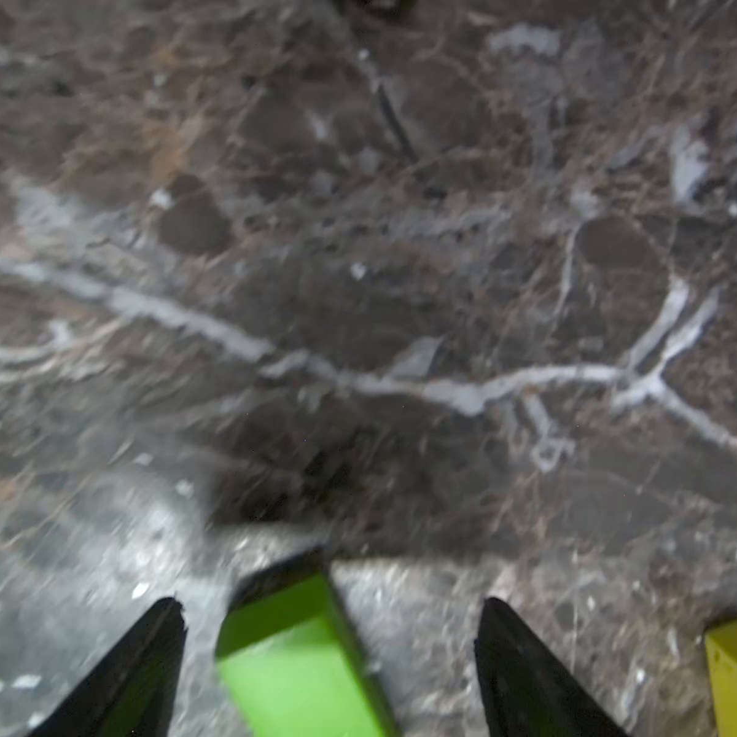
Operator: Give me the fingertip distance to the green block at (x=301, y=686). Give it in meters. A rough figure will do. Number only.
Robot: 0.02
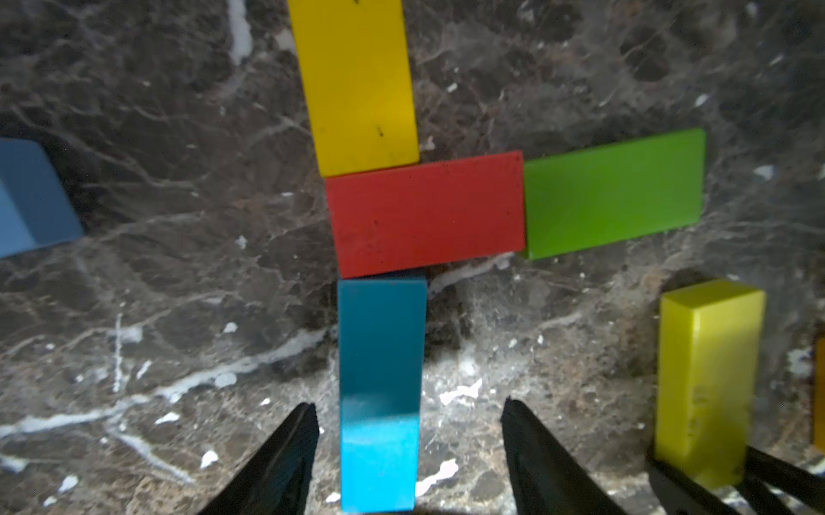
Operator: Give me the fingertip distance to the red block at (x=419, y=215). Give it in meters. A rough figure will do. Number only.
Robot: 0.06
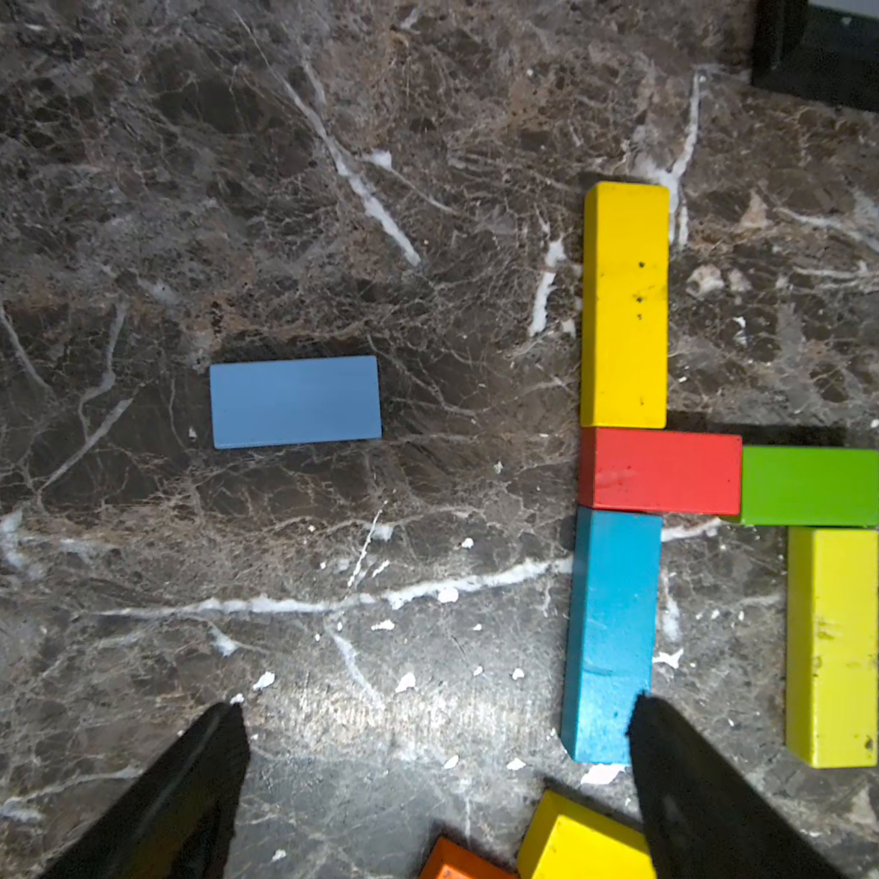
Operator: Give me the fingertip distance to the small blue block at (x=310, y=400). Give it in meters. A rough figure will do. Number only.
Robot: 0.12
